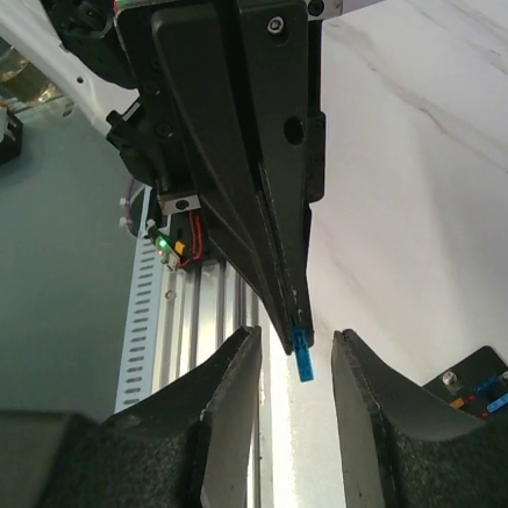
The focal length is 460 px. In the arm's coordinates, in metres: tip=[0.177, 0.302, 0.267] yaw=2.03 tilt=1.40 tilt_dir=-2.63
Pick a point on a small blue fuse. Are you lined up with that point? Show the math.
Small blue fuse: pixel (299, 337)
Where the gripper would land if lowered straight down: (307, 361)
Error right in the picture ≈ -0.002 m
Error up in the picture ≈ 0.009 m
Picture right, in the arm's axes = (cos(yaw), sin(yaw)) = (cos(2.03), sin(2.03)) = (-0.443, 0.896)
Picture up, in the arm's axes = (-sin(yaw), cos(yaw)) = (-0.896, -0.443)
Move = error right · picture right + error up · picture up = -0.002 · (-0.443, 0.896) + 0.009 · (-0.896, -0.443) = (-0.007, -0.006) m
New position = tip + move = (0.177, 0.302) + (-0.007, -0.006) = (0.170, 0.296) m
Length of the move = √((-0.007)² + (-0.006)²) = 0.009 m
Lined up (within 0.02 m)? 0.009 < 0.02, so yes
